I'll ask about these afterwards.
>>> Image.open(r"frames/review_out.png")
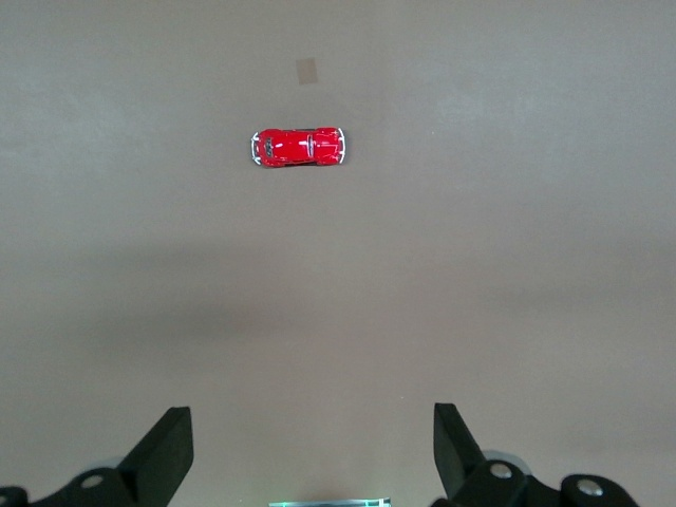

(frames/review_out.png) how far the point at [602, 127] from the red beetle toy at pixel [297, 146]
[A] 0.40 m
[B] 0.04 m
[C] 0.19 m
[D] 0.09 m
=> A
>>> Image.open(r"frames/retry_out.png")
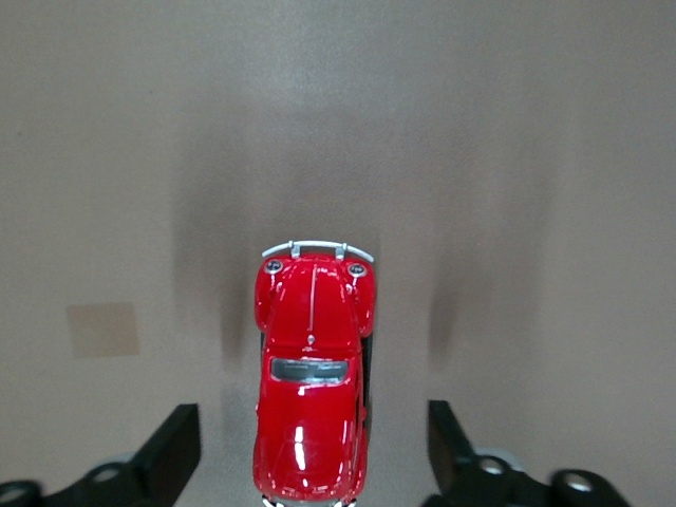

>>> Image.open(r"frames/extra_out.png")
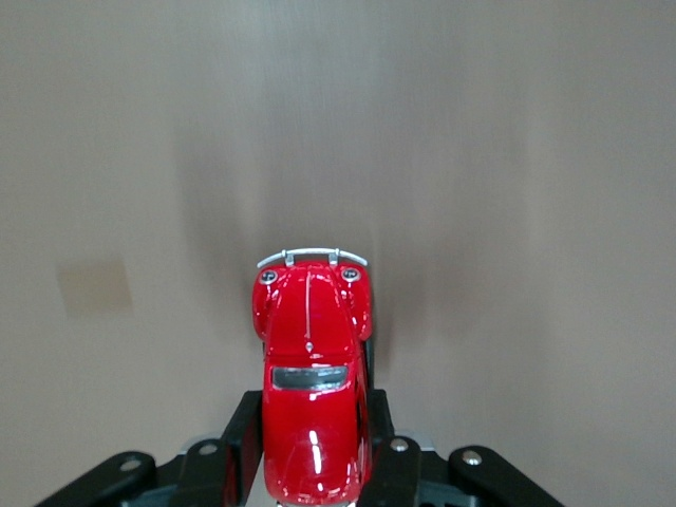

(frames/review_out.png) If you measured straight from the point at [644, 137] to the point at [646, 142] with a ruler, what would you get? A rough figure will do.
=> 0.01 m
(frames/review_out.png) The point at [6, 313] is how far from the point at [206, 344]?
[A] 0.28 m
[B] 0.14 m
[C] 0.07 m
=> A
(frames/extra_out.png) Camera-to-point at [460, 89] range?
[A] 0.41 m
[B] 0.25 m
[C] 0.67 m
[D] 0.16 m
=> D
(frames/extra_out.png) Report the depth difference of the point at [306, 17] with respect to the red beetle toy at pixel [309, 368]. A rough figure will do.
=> 0.02 m
